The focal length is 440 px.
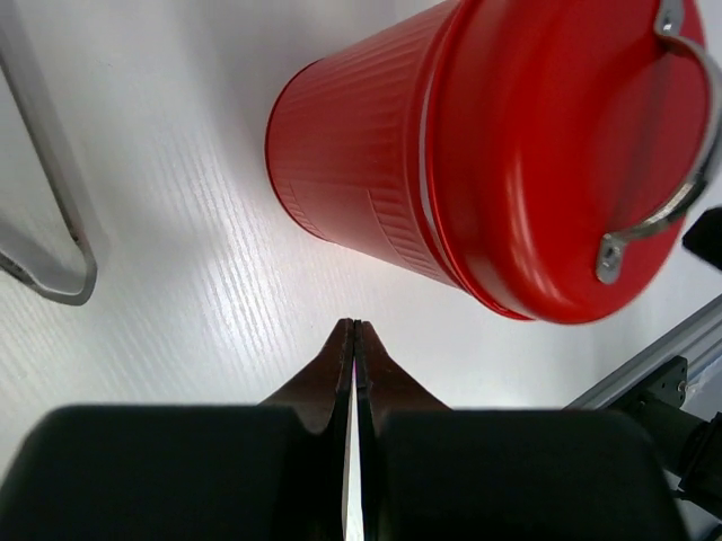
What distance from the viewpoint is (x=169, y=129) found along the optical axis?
0.665 feet

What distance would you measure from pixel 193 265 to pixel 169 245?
1.5 cm

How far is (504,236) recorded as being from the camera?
101mm

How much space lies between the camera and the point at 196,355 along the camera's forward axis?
0.763 ft

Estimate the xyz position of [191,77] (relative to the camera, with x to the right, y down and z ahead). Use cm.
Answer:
(-7.9, -9.2, 20.2)

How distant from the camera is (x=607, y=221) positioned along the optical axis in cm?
11.3

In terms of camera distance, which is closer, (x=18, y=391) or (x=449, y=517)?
(x=449, y=517)

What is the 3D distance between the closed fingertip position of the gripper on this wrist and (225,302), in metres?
0.111

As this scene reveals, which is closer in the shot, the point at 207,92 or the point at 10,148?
the point at 10,148

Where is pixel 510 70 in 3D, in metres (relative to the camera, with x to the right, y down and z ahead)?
(0.031, -0.043, 0.092)

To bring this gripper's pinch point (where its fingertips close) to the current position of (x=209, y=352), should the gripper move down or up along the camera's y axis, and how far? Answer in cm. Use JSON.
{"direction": "down", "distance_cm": 2.2}

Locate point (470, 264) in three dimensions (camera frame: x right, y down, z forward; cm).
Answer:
(2.8, -0.3, 11.3)

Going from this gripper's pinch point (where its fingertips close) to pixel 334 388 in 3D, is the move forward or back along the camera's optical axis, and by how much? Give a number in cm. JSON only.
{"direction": "back", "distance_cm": 6.2}

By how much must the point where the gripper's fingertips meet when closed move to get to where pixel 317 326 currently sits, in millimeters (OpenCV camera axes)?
(-25, 12, 115)

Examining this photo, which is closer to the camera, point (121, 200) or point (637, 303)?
point (121, 200)

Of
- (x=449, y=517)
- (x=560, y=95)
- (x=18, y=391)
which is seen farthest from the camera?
(x=18, y=391)

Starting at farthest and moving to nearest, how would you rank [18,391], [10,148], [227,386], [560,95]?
[227,386] → [18,391] → [10,148] → [560,95]

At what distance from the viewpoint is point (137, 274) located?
209mm

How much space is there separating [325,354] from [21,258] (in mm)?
159

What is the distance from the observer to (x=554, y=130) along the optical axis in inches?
3.82

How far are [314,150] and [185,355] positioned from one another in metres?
0.130

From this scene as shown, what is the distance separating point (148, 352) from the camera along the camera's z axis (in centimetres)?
22.0

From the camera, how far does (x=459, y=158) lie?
10.2cm

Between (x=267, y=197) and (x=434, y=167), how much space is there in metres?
0.142

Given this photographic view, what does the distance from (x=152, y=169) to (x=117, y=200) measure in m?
0.021

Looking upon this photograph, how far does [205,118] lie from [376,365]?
16.4 centimetres

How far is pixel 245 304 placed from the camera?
24.0 centimetres
